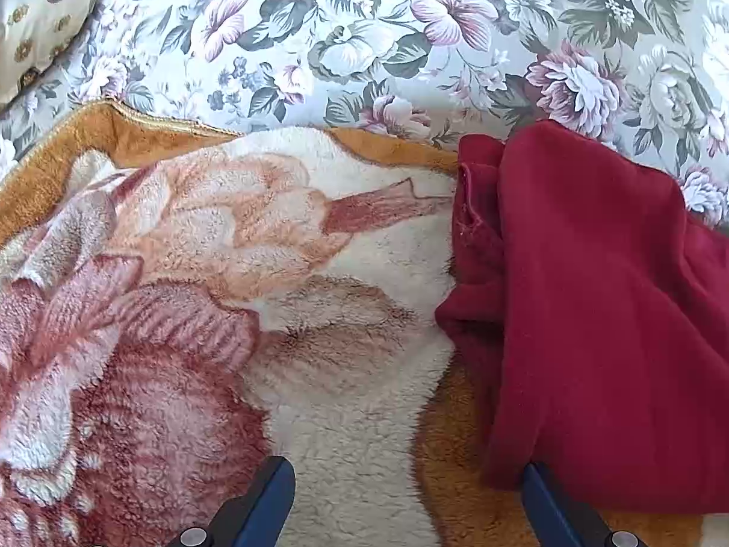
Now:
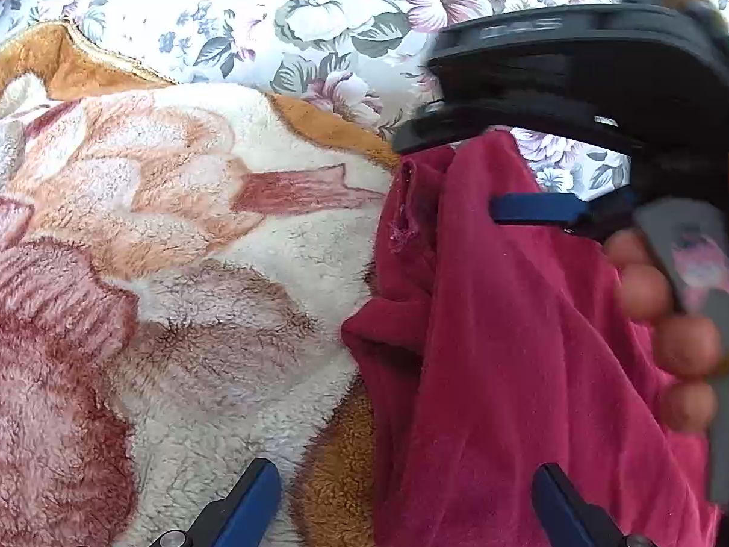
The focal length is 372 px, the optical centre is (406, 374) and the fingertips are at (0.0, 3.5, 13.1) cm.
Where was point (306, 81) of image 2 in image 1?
[356, 111]
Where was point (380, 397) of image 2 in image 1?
[476, 367]
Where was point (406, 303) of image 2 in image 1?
[484, 285]
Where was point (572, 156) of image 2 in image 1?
[610, 128]
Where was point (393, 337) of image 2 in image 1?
[478, 315]
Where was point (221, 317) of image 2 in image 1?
[332, 319]
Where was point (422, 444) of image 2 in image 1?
[510, 404]
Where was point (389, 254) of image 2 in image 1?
[463, 247]
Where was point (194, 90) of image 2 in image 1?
[258, 138]
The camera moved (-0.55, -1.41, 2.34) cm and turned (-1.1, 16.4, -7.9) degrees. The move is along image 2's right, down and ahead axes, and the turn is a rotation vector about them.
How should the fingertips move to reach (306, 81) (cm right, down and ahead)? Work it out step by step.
Same point in image 1: (356, 111)
Lens distortion: too large to triangulate
Depth by eye ≈ 20.0 cm
Right of the camera ≈ -7.2 cm
Down from the camera ≈ -21.2 cm
Offset = (right, down, depth) − fingertips = (-7.2, -21.2, 20.0) − (0.0, 3.5, 13.1) = (-7.2, -24.7, 6.9) cm
Between the fingers? no
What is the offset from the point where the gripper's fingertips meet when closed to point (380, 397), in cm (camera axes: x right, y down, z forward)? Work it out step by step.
Same point in image 1: (476, 367)
Lens distortion: small
Corrected for the turn = (476, 367) rotated by (1.1, -16.4, 7.9) degrees = (370, 362)
Parallax in y = 362 − 397 = -35 px
Pixels from centre = 362 − 374 = -12 px
Depth = (focal length × move down − pixels from centre × move ahead) ÷ parallax = (372 × (-1.41) − (-12) × 2.34) ÷ (-35) = (-524.52 − (-28.08)) ÷ (-35) = -496.44 ÷ (-35) = 14.2 cm
Right of the camera = (x − centre x) × depth ÷ focal length = (380 − 406) × 14.2 ÷ 372 = -1.0 cm
Down from the camera = (y − centre y) × depth ÷ focal length = (397 − 374) × 14.2 ÷ 372 = 0.9 cm
Offset = (right, down, depth) − fingertips = (-1.0, 0.9, 14.2) − (0.0, 3.5, 13.1) = (-1.0, -2.6, 1.1) cm
Between the fingers? no
